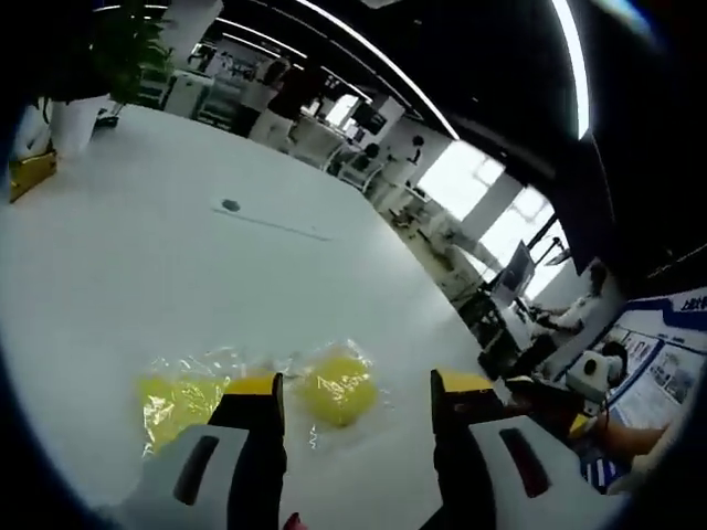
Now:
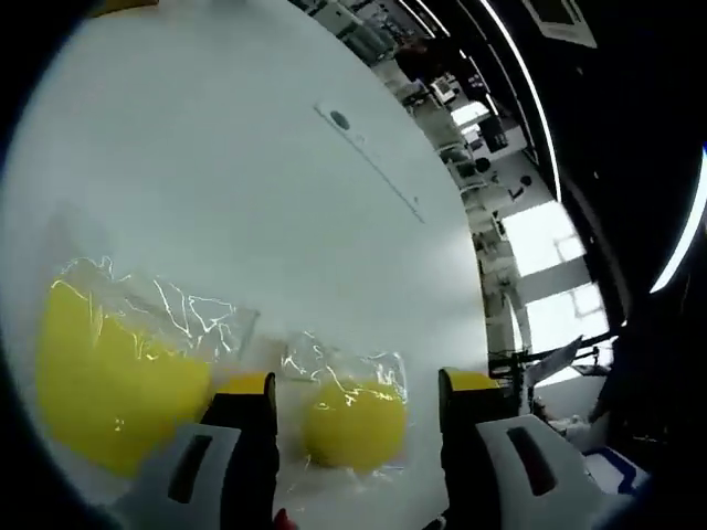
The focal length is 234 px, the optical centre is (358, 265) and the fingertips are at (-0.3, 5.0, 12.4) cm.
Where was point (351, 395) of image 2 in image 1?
[332, 380]
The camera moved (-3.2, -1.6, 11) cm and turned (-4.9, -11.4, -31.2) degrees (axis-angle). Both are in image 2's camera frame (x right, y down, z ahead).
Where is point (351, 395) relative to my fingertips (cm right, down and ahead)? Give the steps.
Same point in image 1: (332, 380)
Lens distortion: too large to triangulate
Estimated depth ≈ 13.7 cm
Right of the camera ≈ -0.4 cm
Down from the camera ≈ 8.6 cm
From the fingertips = (right, down, depth) - fingertips = (-0.4, 8.6, 13.7) - (-0.3, 5.0, 12.4) = (-0.1, 3.6, 1.3) cm
Between the fingers? no
